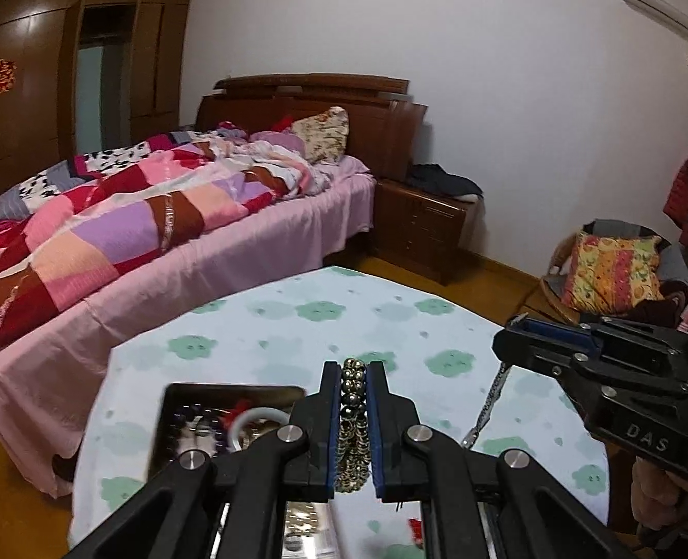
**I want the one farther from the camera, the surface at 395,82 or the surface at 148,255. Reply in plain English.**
The surface at 395,82, I'd say.

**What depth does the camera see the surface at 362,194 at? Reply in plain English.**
Somewhere near 162.4 cm.

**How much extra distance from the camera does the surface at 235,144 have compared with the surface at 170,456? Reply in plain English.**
141.6 cm more distance.

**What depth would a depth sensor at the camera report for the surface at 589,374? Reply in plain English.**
10.2 cm from the camera.

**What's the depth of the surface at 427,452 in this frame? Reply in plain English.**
About 7.0 cm from the camera.

